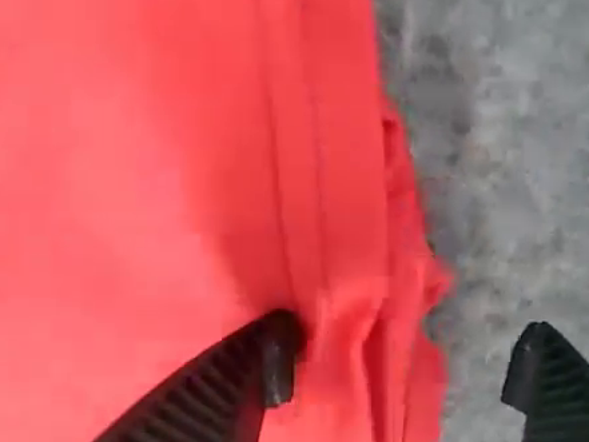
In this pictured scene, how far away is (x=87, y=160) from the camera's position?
12.9cm

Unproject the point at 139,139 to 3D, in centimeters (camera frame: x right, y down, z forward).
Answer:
(-3.1, -1.6, 12.5)

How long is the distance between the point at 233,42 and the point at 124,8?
2.0cm

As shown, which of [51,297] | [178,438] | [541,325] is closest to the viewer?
[178,438]

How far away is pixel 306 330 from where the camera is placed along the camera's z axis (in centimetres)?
13.6

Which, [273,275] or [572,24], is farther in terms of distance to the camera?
[273,275]

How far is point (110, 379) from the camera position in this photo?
0.151 m

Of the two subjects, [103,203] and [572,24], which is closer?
[572,24]

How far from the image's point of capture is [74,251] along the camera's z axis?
13.9cm

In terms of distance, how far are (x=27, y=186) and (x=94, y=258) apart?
0.021 metres

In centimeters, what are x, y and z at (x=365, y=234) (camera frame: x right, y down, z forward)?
(1.5, 0.3, 12.5)

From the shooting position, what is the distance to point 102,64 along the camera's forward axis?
0.388 ft

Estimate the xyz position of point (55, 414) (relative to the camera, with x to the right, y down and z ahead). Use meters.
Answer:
(-0.060, 0.049, 0.155)

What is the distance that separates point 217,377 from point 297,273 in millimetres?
32

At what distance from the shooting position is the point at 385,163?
0.124m

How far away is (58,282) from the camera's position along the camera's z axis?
14.2cm

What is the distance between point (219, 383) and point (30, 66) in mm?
70

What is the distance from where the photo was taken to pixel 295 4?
0.116 m

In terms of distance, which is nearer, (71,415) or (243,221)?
(243,221)

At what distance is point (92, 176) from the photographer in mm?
130

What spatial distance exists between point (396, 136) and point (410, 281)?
3.2 cm

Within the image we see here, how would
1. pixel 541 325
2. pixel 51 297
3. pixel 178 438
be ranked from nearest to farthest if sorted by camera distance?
pixel 178 438, pixel 541 325, pixel 51 297

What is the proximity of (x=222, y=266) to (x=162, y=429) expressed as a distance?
4.7 centimetres
